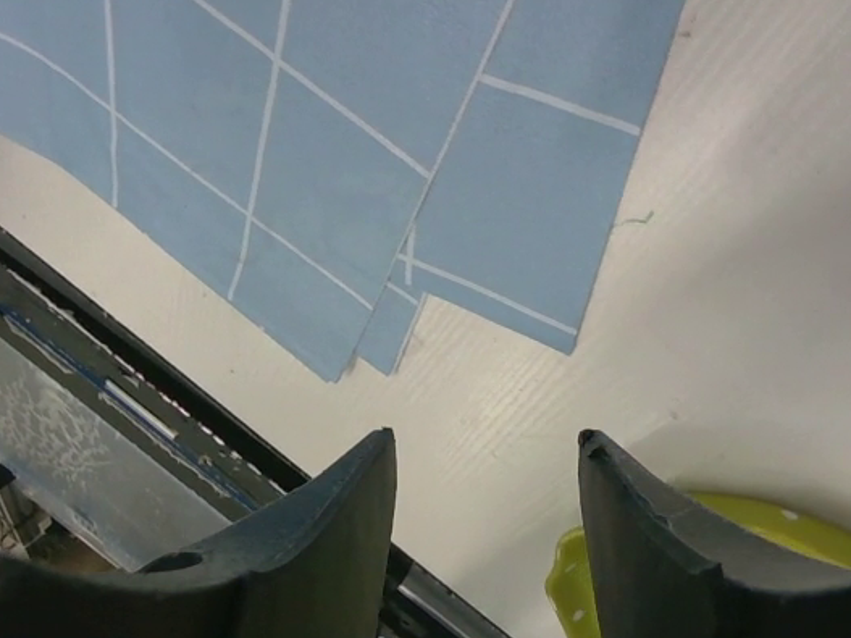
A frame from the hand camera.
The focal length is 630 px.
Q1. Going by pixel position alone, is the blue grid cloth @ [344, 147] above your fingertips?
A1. yes

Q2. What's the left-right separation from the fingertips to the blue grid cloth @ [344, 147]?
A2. left 56 mm

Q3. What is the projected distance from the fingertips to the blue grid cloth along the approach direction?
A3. 140 mm

